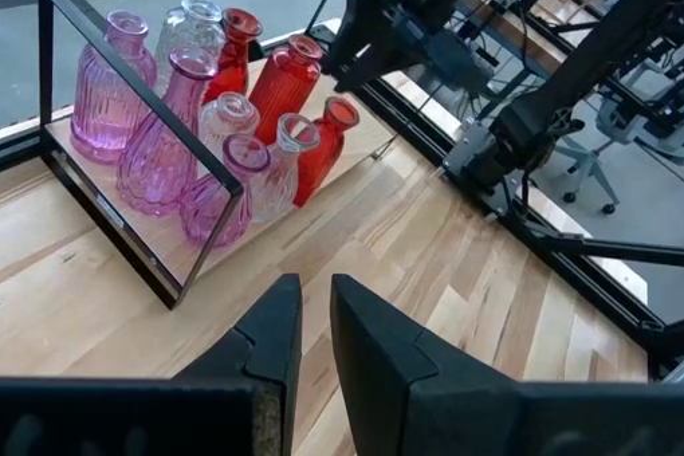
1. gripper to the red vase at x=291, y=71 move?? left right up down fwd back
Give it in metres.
Left by 0.001 metres; up by 0.046 metres; forward by 0.326 metres.
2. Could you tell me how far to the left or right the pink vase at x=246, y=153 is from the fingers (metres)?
Left by 0.036 metres.
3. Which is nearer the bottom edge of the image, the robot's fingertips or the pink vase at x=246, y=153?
The robot's fingertips.
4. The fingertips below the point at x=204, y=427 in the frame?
No.
